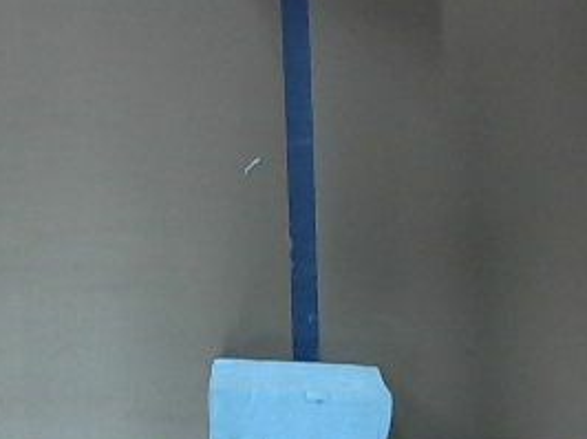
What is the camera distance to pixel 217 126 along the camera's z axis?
376 millimetres

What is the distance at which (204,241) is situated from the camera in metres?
0.377

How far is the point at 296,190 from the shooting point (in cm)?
37.7

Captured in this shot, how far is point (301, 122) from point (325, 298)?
0.213 feet

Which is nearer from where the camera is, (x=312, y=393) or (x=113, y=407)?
(x=312, y=393)

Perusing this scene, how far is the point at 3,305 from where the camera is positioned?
14.80 inches

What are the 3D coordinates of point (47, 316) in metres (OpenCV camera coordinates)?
(-0.091, 0.036, 0.377)

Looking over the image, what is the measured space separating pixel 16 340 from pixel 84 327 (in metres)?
0.026

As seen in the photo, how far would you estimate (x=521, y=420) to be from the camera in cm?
38.2

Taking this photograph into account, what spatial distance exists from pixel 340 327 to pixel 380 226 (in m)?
0.040

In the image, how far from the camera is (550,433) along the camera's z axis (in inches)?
15.06

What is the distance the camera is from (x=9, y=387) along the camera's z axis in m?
0.377

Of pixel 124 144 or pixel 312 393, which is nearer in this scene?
pixel 312 393

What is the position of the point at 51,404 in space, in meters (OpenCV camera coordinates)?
(-0.091, 0.069, 0.378)

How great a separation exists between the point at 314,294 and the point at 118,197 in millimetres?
80

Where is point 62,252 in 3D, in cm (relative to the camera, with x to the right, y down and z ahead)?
(-8.5, 1.2, 37.6)

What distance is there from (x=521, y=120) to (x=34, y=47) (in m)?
0.177

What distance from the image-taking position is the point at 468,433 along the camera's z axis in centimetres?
38.2

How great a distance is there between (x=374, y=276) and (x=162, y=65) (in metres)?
0.108

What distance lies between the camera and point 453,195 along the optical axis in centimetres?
37.9
